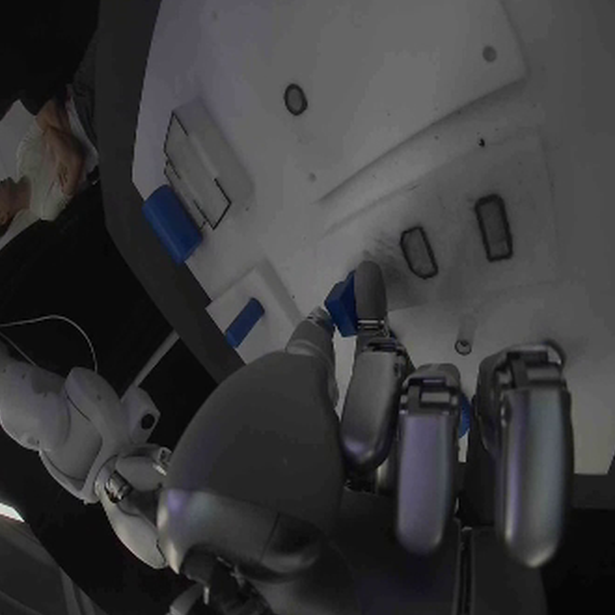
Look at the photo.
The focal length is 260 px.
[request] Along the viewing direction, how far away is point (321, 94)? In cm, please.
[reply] 10.0
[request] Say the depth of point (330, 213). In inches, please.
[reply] 5.6
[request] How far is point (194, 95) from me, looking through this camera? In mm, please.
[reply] 149
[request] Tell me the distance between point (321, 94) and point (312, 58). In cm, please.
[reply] 1.4
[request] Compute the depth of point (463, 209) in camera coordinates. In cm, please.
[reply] 9.0
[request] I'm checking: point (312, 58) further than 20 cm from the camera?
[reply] no
